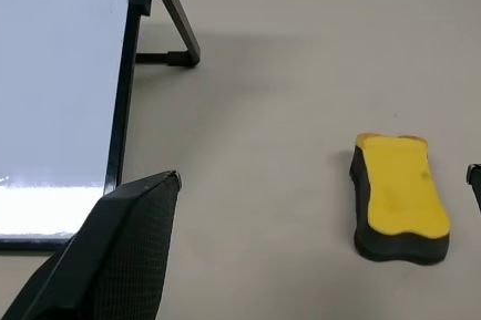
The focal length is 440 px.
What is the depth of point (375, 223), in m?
0.184
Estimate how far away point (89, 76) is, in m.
0.200
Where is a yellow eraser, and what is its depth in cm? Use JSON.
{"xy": [402, 218], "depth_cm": 18.7}
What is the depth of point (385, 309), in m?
0.172
